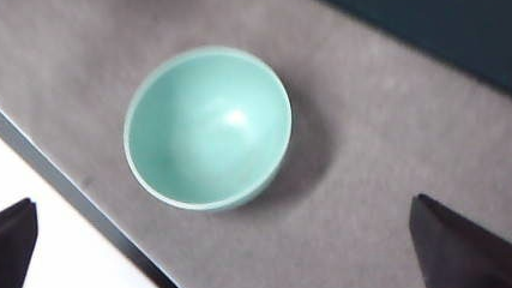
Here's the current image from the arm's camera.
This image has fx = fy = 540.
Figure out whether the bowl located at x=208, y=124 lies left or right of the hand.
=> left
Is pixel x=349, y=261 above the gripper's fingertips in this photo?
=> no
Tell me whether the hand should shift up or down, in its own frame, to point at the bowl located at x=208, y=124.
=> down
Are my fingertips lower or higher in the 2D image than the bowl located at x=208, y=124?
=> lower
